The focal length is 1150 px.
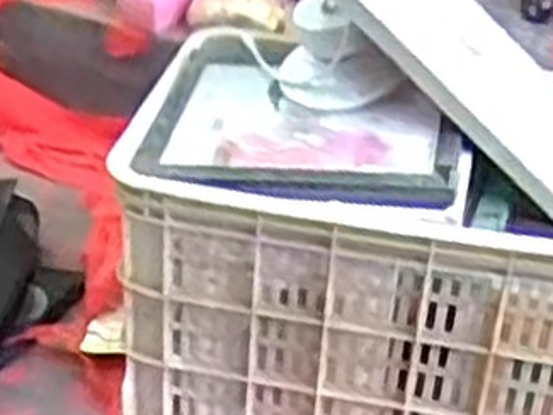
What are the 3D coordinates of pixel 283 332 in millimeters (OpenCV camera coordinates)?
(6, 116, 1063)

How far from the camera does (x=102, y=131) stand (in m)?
1.698

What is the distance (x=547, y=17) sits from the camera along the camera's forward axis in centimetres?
170.0

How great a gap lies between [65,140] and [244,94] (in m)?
0.635

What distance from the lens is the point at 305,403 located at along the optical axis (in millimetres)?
1103

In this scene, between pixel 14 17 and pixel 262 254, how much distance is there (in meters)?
0.880

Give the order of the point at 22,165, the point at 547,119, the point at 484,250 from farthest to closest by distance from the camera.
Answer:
the point at 22,165
the point at 547,119
the point at 484,250

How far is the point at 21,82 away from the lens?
1.792 metres

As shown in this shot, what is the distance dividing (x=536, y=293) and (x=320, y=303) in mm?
192

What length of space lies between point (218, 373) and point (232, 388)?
22 mm

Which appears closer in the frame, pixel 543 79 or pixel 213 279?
pixel 213 279

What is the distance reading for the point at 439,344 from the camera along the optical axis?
3.396ft

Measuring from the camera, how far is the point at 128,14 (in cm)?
163.5

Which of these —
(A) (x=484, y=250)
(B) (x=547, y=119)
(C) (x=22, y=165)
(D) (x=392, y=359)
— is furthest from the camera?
(C) (x=22, y=165)

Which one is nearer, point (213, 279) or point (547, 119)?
point (213, 279)

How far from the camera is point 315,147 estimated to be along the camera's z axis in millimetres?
1066

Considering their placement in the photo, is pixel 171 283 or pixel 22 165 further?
pixel 22 165

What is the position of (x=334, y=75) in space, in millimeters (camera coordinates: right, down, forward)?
(56, -126, 1115)

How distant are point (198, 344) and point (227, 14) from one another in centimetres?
62.5

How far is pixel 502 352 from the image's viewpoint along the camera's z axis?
102.0cm

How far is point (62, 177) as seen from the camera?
168.2cm

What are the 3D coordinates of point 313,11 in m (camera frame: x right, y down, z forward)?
(0.036, -0.189, 1.119)

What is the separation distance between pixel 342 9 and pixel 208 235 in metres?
0.238
